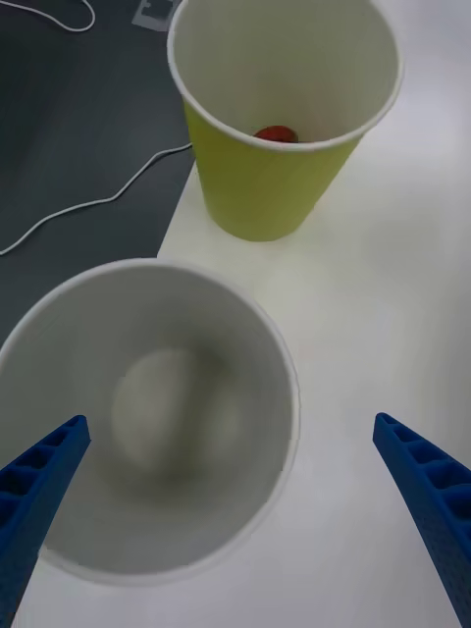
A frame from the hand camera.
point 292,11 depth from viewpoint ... 391 mm
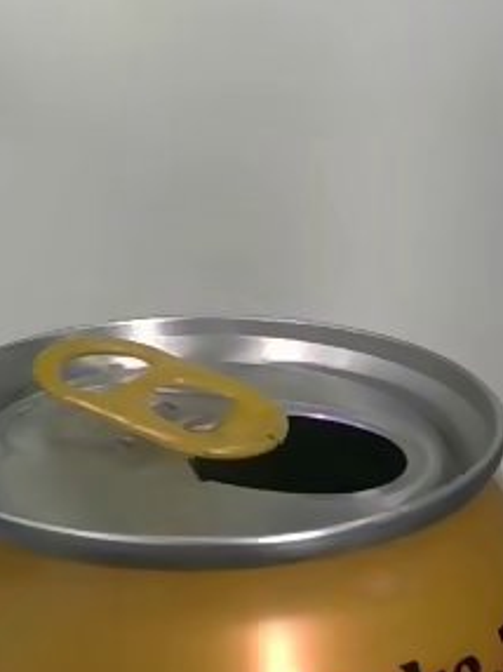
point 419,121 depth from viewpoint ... 465 mm
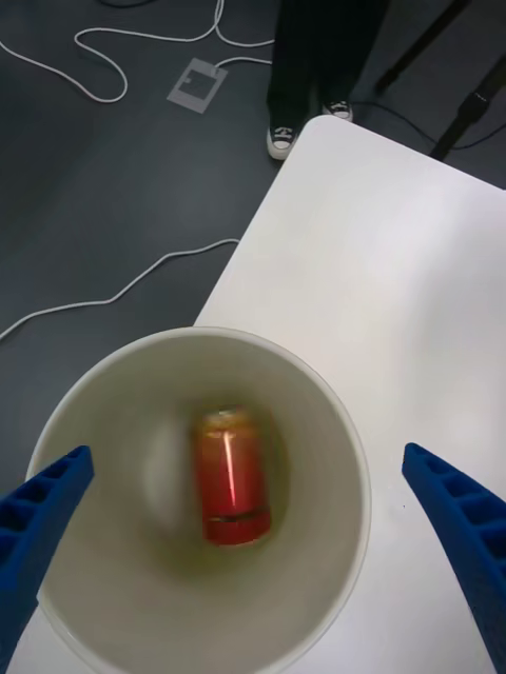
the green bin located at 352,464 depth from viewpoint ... 264 mm
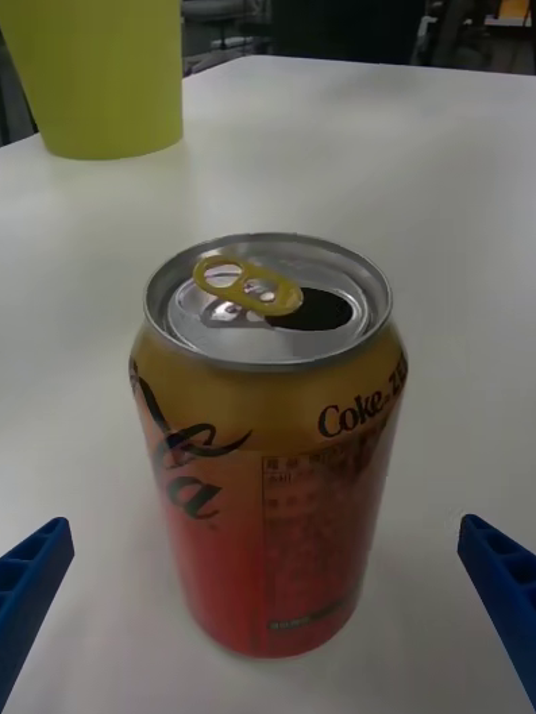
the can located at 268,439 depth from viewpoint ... 104 mm
